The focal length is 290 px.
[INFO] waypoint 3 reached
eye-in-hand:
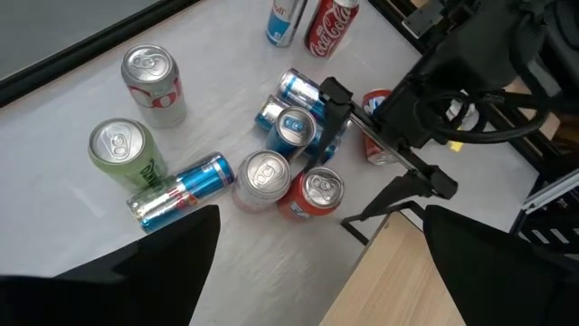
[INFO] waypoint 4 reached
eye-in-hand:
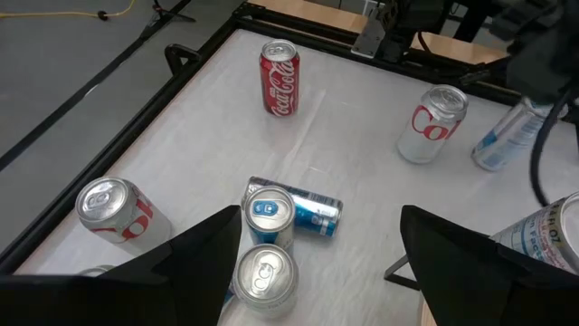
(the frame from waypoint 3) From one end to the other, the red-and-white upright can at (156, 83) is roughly 124mm.
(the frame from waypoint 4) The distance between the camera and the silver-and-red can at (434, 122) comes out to 402mm.
